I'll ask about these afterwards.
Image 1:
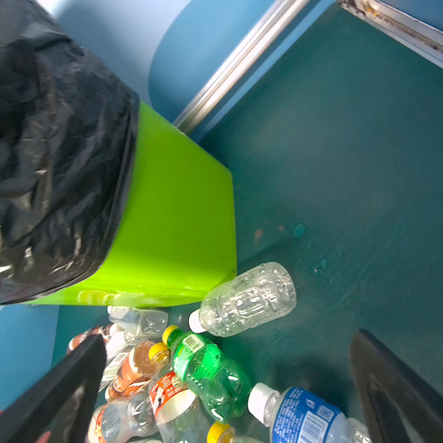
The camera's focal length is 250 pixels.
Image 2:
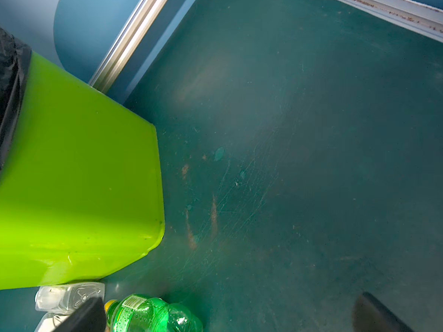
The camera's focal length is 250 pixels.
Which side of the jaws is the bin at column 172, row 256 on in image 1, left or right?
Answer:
left
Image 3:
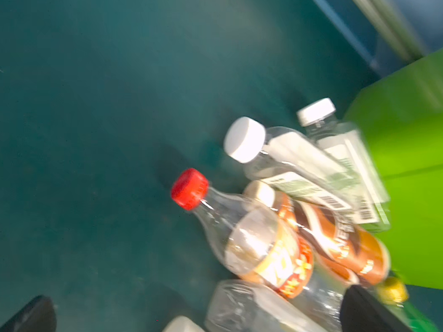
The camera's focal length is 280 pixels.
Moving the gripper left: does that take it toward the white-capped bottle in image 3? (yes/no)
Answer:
No
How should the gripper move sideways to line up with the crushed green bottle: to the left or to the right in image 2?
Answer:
left
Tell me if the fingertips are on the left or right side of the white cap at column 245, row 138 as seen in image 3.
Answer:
left
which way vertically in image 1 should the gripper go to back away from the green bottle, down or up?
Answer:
up
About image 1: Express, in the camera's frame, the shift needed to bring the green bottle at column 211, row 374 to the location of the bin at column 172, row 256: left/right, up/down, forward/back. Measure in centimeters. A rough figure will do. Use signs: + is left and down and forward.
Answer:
(+5, -14, +0)
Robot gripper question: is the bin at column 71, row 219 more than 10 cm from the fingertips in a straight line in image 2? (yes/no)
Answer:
Yes
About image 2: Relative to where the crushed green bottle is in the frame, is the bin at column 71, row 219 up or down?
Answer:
up
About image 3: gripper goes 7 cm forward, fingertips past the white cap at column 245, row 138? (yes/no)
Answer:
No
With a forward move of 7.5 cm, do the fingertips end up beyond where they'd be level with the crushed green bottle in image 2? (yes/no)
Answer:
No
